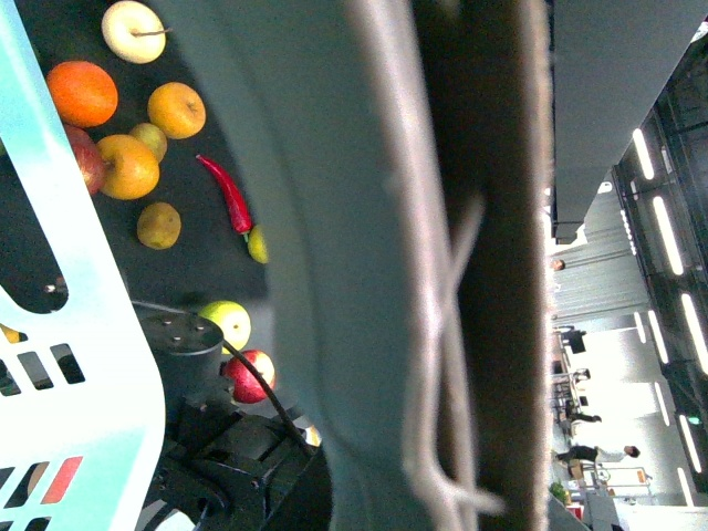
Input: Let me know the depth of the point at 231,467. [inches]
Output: 8.1 inches
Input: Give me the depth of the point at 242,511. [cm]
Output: 21.3 centimeters
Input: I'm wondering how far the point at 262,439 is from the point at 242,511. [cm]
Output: 3.5 centimeters
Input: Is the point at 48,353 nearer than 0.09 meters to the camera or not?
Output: no
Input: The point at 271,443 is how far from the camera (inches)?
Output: 8.8 inches
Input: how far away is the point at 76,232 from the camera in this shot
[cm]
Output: 17.7 centimeters
